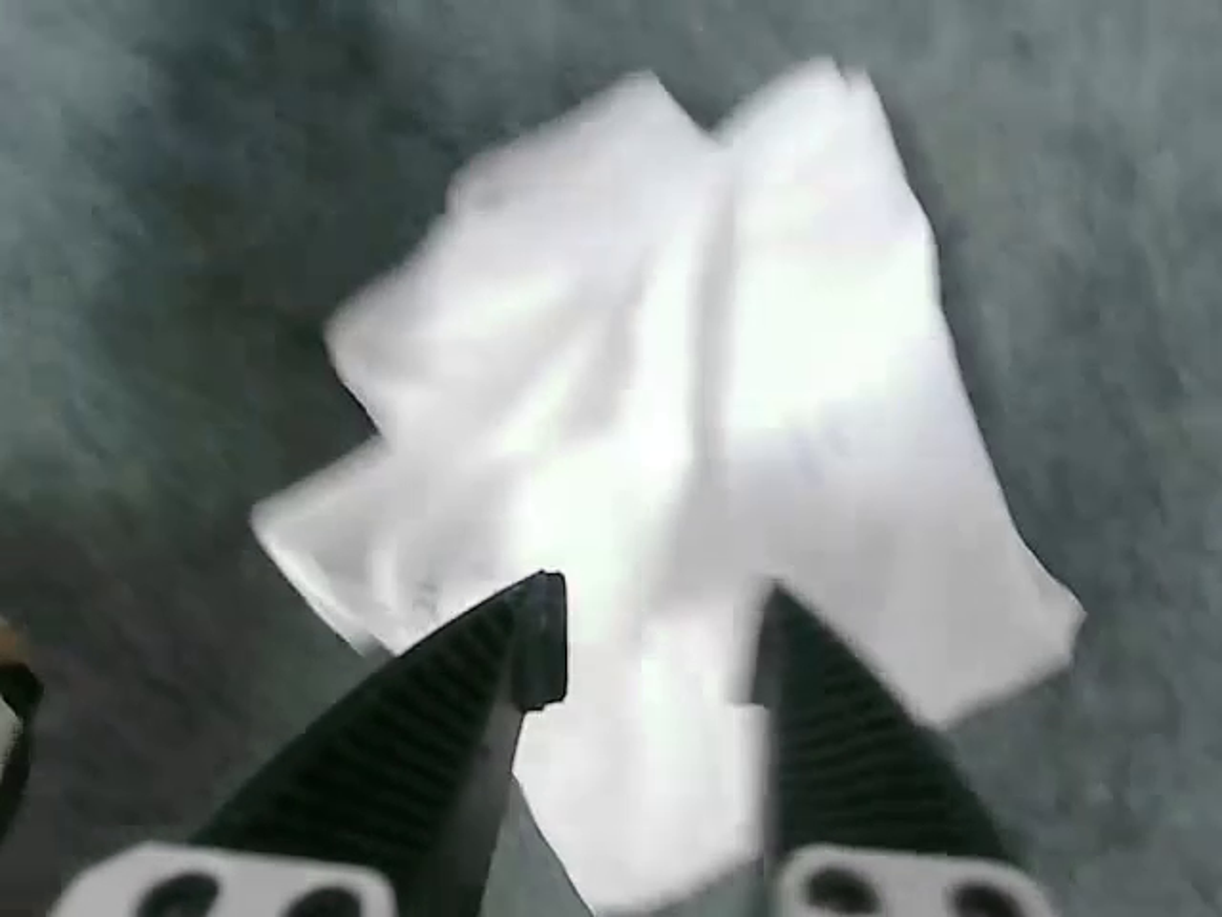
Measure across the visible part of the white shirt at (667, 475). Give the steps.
Actual size ~ 16.7 cm
Endpoints: (389, 649), (940, 306)
Size in the image = sqrt((940 - 389)**2 + (649 - 306)**2) = 649 px
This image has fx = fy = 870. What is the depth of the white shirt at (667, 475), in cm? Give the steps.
Depth = focal length * actual size / size in the image = 870 * 16.7 / 649 = 22.4 cm
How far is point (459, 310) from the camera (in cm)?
21.1
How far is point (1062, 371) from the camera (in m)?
0.22
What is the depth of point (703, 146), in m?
0.21
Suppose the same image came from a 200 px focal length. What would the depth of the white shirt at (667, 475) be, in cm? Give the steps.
Depth = focal length * actual size / size in the image = 200 * 16.7 / 649 = 5.1 cm
